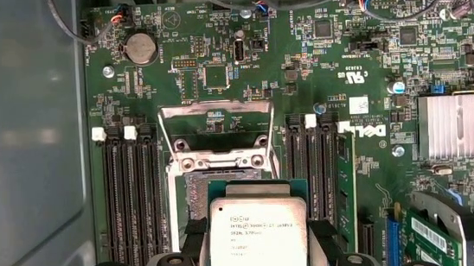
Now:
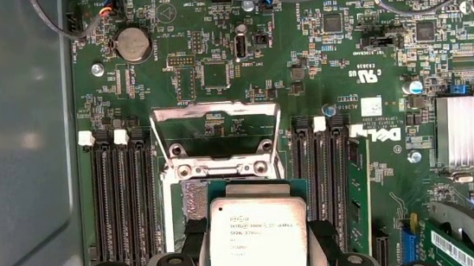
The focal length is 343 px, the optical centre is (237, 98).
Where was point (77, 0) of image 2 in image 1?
[89, 8]
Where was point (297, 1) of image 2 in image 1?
[291, 9]
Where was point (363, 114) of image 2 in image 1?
[351, 112]
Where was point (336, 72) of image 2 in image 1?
[327, 74]
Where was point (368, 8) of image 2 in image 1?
[356, 15]
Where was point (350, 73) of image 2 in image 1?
[339, 75]
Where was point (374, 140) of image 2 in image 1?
[361, 136]
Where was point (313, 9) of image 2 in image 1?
[305, 16]
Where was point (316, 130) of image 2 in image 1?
[307, 127]
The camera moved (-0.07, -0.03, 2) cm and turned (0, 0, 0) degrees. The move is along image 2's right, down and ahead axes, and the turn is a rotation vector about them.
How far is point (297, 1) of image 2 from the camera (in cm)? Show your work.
Same point in image 1: (291, 9)
Lens distortion: small
With the camera's turn undone = (291, 9) rotated by (0, 0, 0) degrees = (291, 9)
Shift in y = 9 - 1 = 8 px, too small to triangulate
Depth by eye ≈ 20.2 cm
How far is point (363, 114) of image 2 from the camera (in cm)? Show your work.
Same point in image 1: (351, 112)
Lens distortion: small
With the camera's turn undone = (351, 112) rotated by (0, 0, 0) degrees = (351, 112)
Shift in x = 351 - 363 = -12 px
Pixels from centre = 351 - 237 = 114 px
Depth = (focal length · move right - pixels from centre · move ahead) / shift = (343 · (-0.07) - 114 · 2) / (-12) = (-24.01 - 228) / (-12) = -252.01 / (-12) = 21.0 cm
